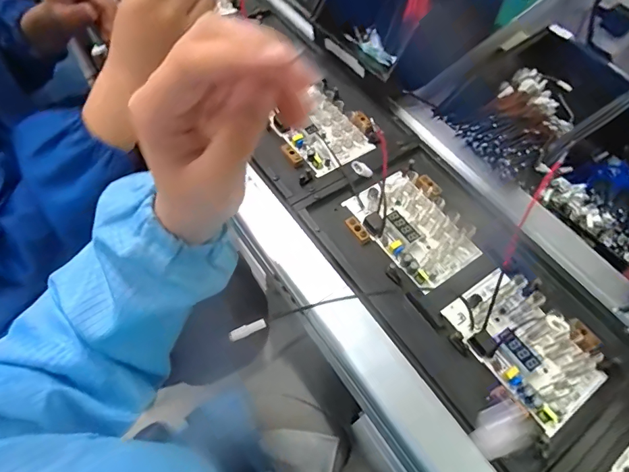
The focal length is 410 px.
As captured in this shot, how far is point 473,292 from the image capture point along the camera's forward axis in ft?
1.36

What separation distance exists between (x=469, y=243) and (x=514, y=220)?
0.07 metres

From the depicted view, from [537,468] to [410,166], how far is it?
324 mm

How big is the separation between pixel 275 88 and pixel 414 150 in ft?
1.24

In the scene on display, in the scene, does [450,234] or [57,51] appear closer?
[450,234]

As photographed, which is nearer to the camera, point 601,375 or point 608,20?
point 601,375

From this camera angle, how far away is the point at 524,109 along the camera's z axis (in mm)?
589

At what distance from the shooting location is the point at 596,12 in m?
0.70

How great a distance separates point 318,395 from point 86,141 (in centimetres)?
40.9

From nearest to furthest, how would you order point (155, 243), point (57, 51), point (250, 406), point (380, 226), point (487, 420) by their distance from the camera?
point (155, 243) < point (487, 420) < point (380, 226) < point (250, 406) < point (57, 51)

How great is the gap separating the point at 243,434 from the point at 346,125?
0.39 m

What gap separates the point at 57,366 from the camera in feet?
0.93

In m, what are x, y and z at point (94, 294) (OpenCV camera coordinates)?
(-0.148, 0.039, 0.274)

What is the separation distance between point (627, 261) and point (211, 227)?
47.4 centimetres

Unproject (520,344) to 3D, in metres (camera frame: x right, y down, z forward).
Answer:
(0.189, 0.100, 0.375)

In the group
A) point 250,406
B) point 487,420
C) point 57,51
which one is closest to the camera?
point 487,420

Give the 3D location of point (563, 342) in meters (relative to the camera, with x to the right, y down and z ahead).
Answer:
(0.236, 0.101, 0.386)

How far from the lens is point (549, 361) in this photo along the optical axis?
385mm

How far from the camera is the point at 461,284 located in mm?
424

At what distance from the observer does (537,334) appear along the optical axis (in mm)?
395

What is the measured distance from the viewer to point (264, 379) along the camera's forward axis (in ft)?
1.77

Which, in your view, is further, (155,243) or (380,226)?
(380,226)

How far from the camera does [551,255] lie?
0.45m
